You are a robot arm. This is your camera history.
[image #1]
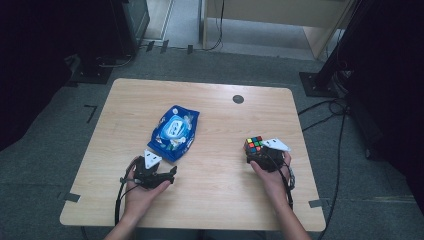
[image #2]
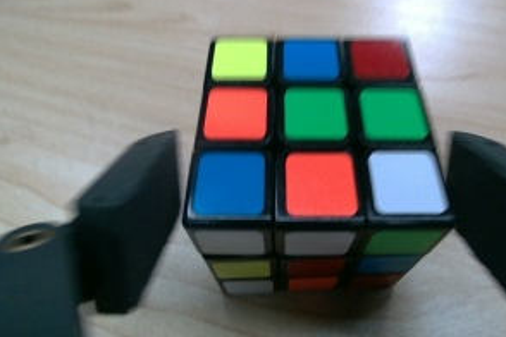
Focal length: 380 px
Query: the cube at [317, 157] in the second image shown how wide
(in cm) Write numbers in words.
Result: five centimetres
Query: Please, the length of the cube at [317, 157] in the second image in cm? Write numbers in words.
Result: seven centimetres
